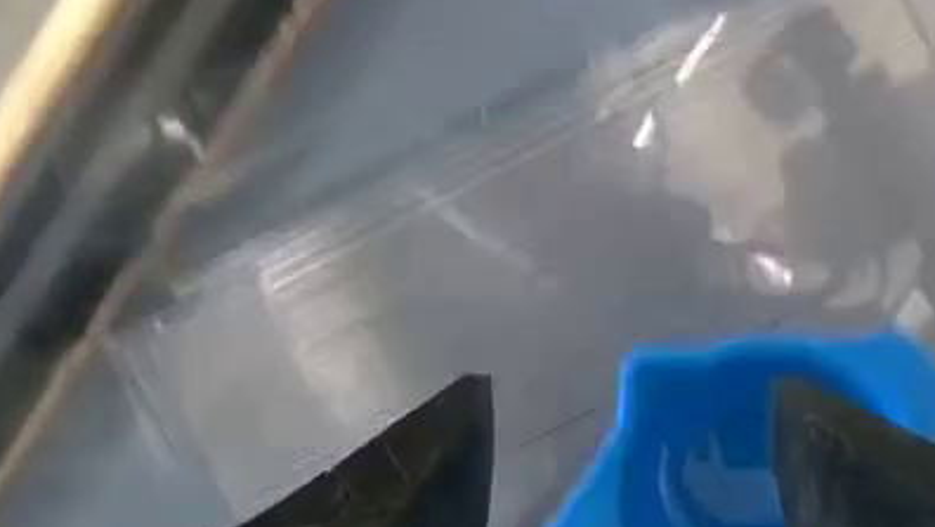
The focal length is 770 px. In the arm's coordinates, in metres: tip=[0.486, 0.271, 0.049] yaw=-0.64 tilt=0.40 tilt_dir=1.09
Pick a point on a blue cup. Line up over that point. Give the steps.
Blue cup: pixel (747, 492)
Going straight down, the gripper lands at: (631, 388)
Error right in the picture ≈ 0.020 m
Error up in the picture ≈ -0.016 m
Picture right, in the arm's axes = (cos(yaw), sin(yaw)) = (cos(-0.64), sin(-0.64)) = (0.802, -0.597)
Picture up, in the arm's axes = (-sin(yaw), cos(yaw)) = (0.597, 0.802)
Move = error right × picture right + error up × picture up = 0.020 × (0.802, -0.597) + (-0.016) × (0.597, 0.802) = (0.006, -0.025) m
Target = tip + move = (0.486, 0.271) + (0.006, -0.025) = (0.492, 0.246) m
Distance to move = √(0.006² + (-0.025)²) = 0.026 m
Lined up already (within 0.02 m)? 0.026 ≥ 0.02, so no
